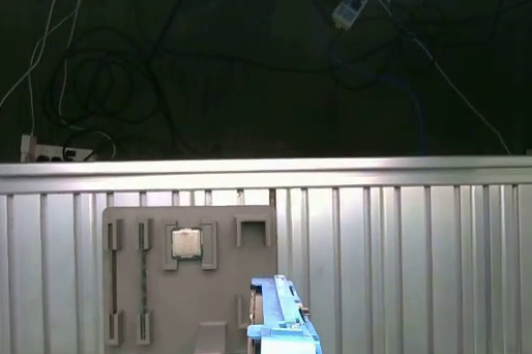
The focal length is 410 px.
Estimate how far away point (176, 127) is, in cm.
132.9
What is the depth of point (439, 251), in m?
0.526
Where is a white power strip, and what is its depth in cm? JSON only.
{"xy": [33, 152], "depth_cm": 129.2}
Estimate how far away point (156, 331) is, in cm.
49.1
